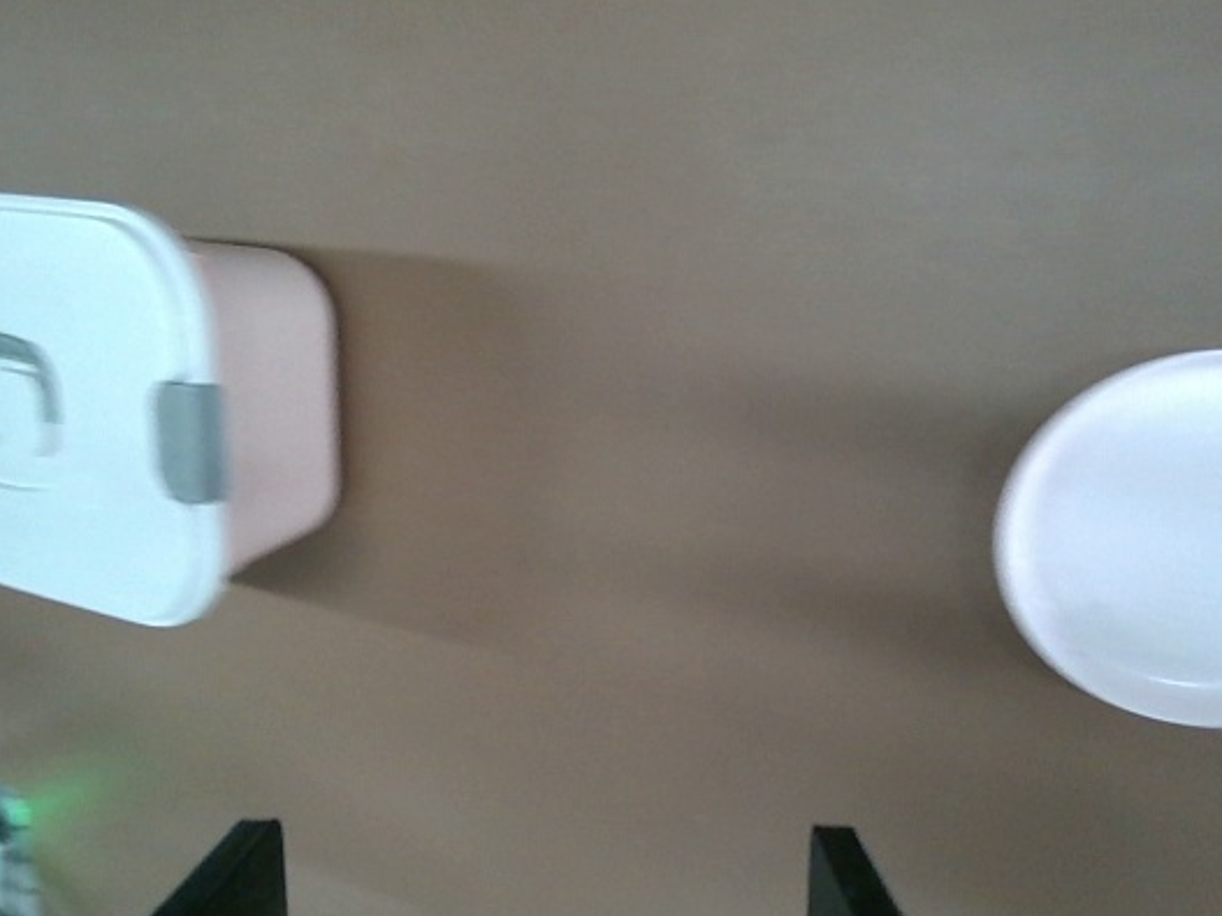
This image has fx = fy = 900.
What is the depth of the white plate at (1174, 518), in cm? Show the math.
True span ≈ 18.3 cm
Edges: (1173, 358), (1173, 720)
Apparent span = 720 - 358 = 362 px
Distance = focal length * true span / apparent span = 900 * 18.3 / 362 = 45.5 cm
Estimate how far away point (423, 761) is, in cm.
67.6
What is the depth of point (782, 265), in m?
0.487
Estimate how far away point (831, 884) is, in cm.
13.1
